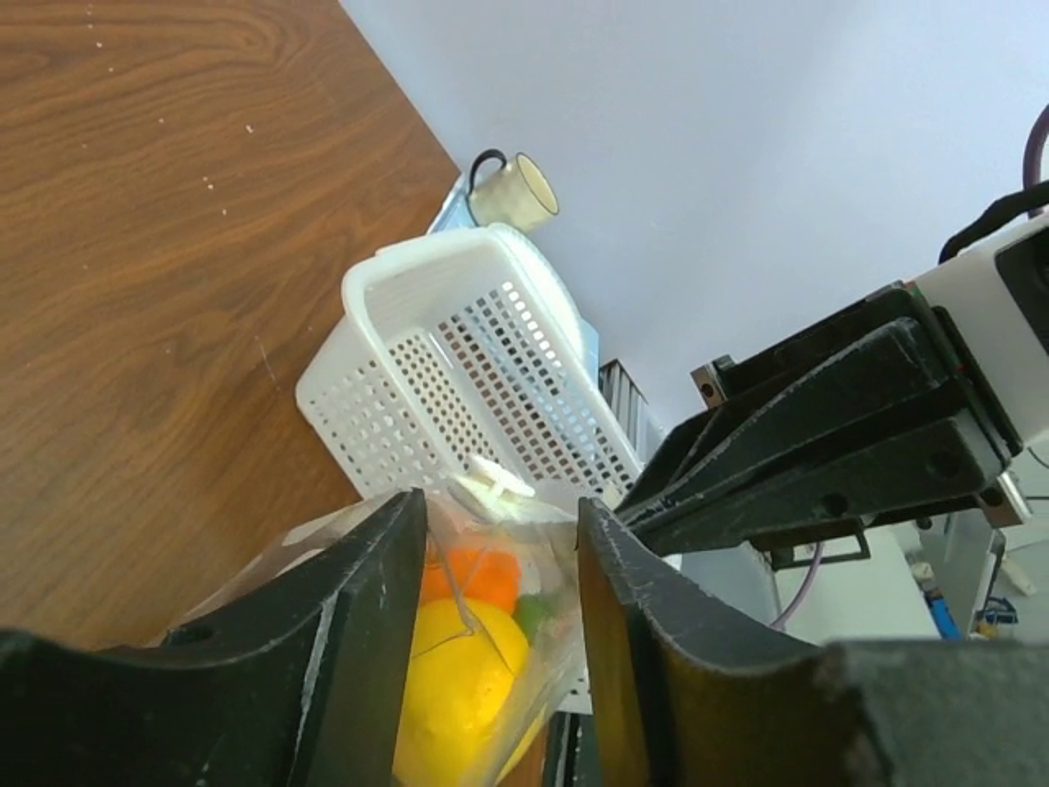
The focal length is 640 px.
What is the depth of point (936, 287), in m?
0.192
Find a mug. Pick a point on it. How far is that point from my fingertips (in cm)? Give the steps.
Where the fingertips would meet: pixel (499, 504), depth ≈ 14.8 cm
Mug: pixel (515, 195), depth ≈ 77.7 cm
Ahead = object depth − fingertip depth = 77.7 − 14.8 = 62.9 cm
Right of the fingertips ≈ -1.6 cm
Down from the fingertips ≈ -27.1 cm
Straight-line distance = √(ahead² + right² + down²) = √(62.9² + (-1.6)² + (-27.1)²) = 68.5 cm
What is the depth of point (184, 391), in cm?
35.8
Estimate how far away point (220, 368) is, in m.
0.385
